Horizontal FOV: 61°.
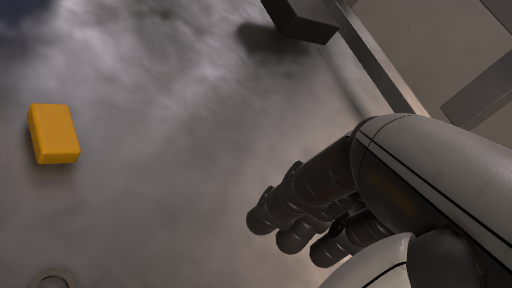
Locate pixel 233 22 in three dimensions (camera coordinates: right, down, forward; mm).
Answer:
(-33, -176, 635)

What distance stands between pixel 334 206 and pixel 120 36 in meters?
0.332

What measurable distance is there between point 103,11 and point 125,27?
0.029 metres

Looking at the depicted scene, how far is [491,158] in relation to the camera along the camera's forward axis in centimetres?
10.6

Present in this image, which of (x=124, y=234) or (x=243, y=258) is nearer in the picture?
(x=124, y=234)

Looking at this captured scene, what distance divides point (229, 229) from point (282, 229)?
0.481 ft

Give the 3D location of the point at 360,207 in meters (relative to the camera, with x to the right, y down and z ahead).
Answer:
(0.126, 0.077, 0.530)

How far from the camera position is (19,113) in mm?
352

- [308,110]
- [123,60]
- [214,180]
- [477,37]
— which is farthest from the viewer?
[477,37]

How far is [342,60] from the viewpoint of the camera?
31.07 inches

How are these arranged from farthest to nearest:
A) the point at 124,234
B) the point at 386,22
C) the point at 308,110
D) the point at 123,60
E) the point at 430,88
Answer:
the point at 386,22, the point at 430,88, the point at 308,110, the point at 123,60, the point at 124,234

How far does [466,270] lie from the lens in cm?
9.1

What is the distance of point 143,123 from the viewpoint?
1.374 feet

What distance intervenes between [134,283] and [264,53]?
40.0 cm

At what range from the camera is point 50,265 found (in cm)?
29.4

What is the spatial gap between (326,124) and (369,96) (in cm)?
19.2

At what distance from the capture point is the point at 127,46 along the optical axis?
1.555ft

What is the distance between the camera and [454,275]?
9.1cm

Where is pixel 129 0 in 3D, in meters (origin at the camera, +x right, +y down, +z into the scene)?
(-0.152, -0.173, 0.527)

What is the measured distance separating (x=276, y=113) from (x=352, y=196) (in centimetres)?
32.0

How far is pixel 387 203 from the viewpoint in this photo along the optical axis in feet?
0.423

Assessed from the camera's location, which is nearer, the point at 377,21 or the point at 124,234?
the point at 124,234

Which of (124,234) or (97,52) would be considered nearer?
(124,234)
